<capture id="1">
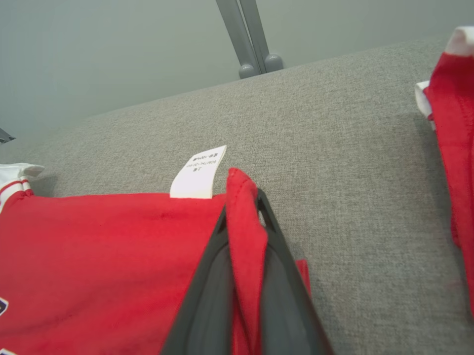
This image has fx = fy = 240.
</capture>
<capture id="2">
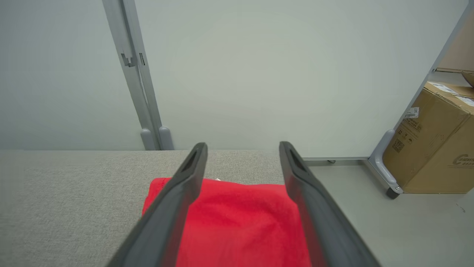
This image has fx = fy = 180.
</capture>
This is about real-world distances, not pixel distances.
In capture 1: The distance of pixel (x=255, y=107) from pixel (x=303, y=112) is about 0.048 meters.
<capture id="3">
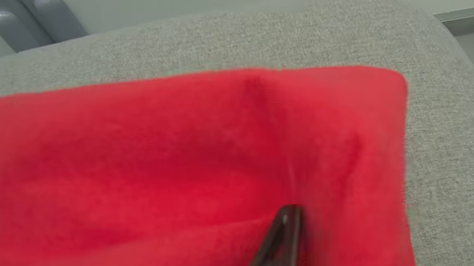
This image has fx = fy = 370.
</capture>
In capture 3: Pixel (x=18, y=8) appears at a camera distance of 0.572 meters.
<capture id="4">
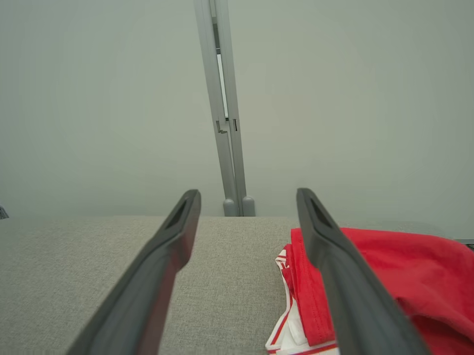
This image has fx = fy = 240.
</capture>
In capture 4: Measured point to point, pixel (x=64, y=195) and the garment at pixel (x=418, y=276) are 0.950 meters apart.
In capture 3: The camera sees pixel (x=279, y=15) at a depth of 0.285 meters.
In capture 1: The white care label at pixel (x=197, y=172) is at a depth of 0.183 meters.
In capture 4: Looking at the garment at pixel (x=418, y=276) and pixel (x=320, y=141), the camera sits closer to the garment at pixel (x=418, y=276).
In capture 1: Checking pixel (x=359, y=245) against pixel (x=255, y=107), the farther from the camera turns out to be pixel (x=255, y=107).
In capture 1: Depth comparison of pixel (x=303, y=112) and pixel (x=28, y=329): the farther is pixel (x=303, y=112).
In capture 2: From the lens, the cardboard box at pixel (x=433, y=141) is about 0.668 meters away.
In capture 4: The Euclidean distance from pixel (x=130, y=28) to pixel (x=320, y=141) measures 0.503 meters.
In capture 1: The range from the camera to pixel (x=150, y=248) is 0.146 meters.
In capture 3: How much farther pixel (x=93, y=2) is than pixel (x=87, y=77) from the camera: 0.300 meters.
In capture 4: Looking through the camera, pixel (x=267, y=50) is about 0.517 meters away.
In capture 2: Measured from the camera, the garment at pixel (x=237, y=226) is 0.199 meters away.
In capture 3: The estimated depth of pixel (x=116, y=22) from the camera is 0.599 meters.
